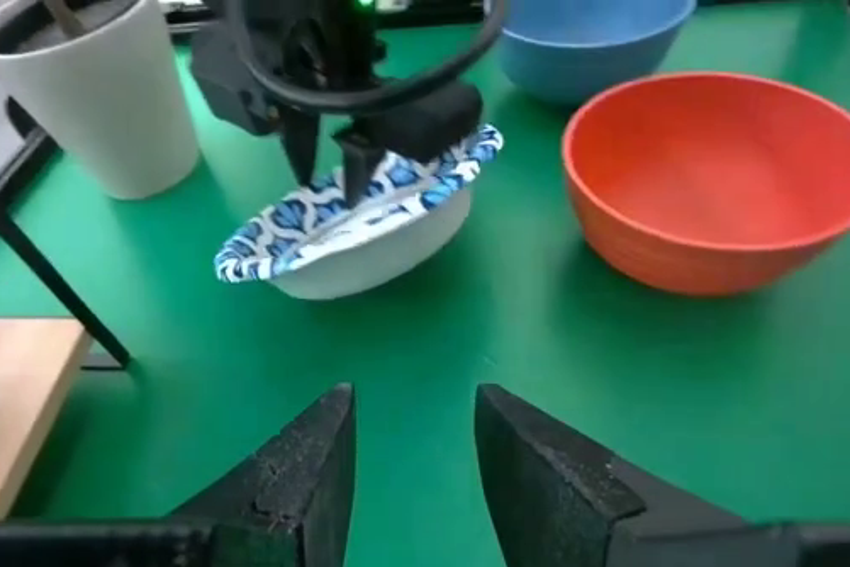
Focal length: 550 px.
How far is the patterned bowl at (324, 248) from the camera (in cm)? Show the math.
Actual size ≈ 14.6 cm
Edge pixels: (220, 276), (468, 188)
Apparent size = sqrt((468 - 220)^2 + (276 - 188)^2) = 263 px
Depth = focal length * actual size / apparent size = 550 * 14.6 / 263 = 30.5 cm
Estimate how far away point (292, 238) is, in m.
0.367
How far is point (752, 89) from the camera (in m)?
0.323
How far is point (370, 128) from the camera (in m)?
0.298
